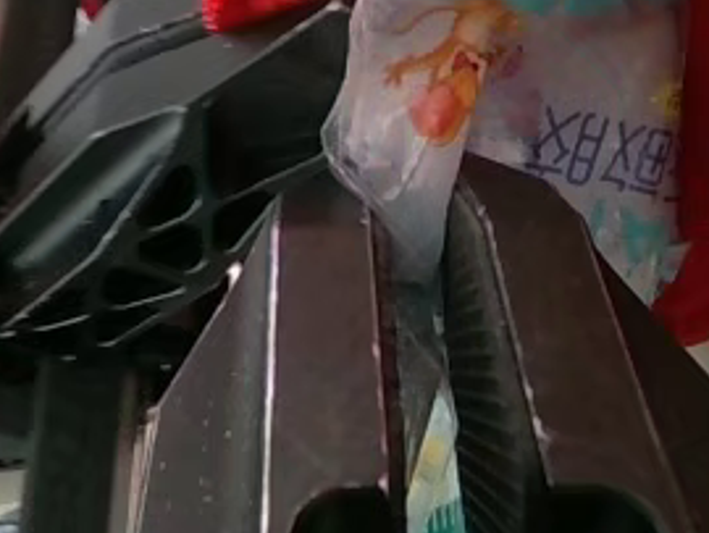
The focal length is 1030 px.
<question>How much further from the camera does pixel <169, 211> appear to be than pixel <492, 332>? Measure in cm.</question>
<answer>3.4 centimeters more distance.</answer>
<question>Camera distance of pixel <345, 468>? Measure in cm.</question>
<answer>It's roughly 6.1 centimeters from the lens.</answer>
<question>At what distance from the camera does pixel <408, 224> appear? Measure in cm.</question>
<answer>I'd say 8.4 centimeters.</answer>
<question>What's the straight distance from pixel <492, 332> over to pixel <345, 468>? Measure in cm.</question>
<answer>Looks like 1.6 centimeters.</answer>
<question>Depth to pixel <27, 487>, please. Measure in cm.</question>
<answer>Estimated at 13.2 centimeters.</answer>
